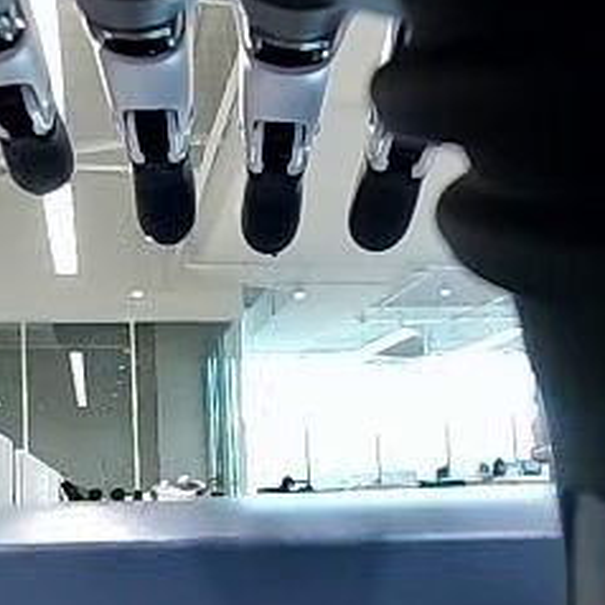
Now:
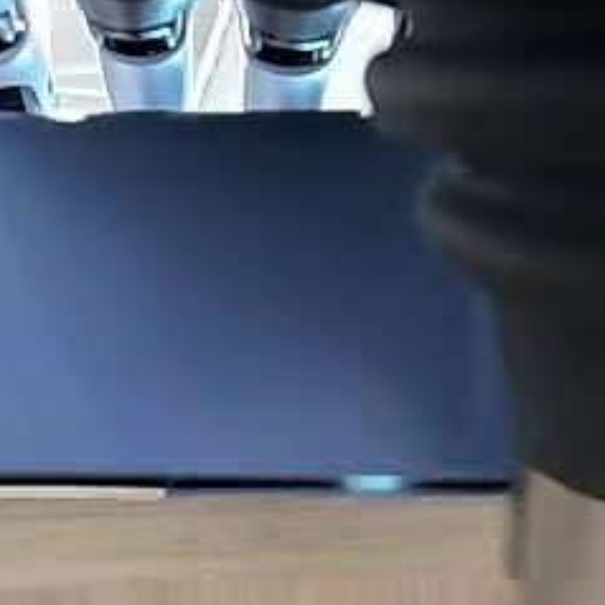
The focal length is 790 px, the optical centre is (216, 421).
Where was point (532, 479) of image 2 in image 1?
on the gripper
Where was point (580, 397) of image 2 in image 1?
on the gripper
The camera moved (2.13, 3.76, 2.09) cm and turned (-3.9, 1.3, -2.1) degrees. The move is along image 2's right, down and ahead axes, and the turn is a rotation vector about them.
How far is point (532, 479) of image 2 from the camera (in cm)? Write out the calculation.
Same point in image 1: it moves with the camera, so can't triangulate
Depth by eye ≈ 8.1 cm
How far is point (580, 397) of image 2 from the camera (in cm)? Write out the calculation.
Same point in image 1: it moves with the camera, so can't triangulate
Depth by eye ≈ 7.1 cm
